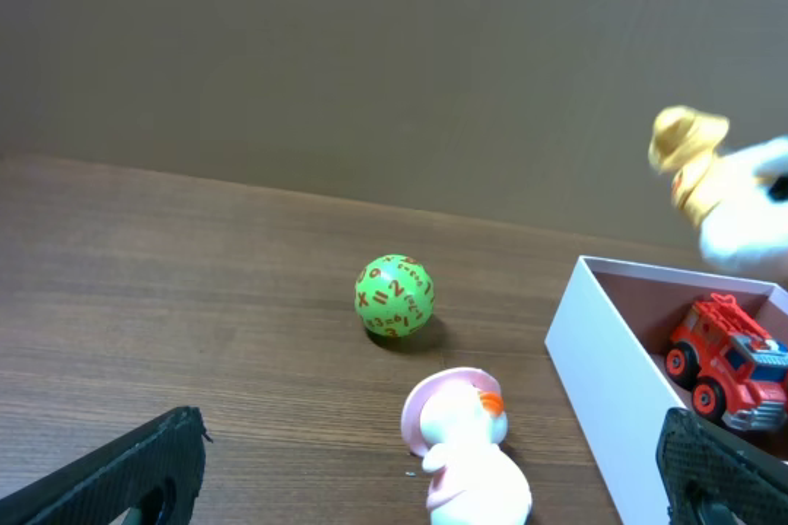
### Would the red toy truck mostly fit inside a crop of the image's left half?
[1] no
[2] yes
1

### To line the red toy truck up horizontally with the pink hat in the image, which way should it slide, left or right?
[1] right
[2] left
2

